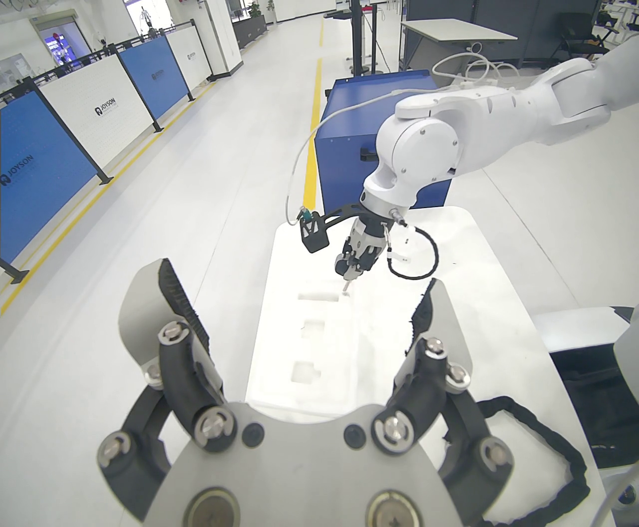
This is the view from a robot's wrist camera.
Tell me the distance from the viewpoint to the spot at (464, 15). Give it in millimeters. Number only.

2603

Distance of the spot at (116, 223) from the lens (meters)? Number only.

2.11

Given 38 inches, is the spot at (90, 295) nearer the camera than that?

No

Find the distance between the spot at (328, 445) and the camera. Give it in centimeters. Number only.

6

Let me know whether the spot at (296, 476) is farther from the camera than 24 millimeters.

Yes

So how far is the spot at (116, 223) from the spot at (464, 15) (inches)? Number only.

180

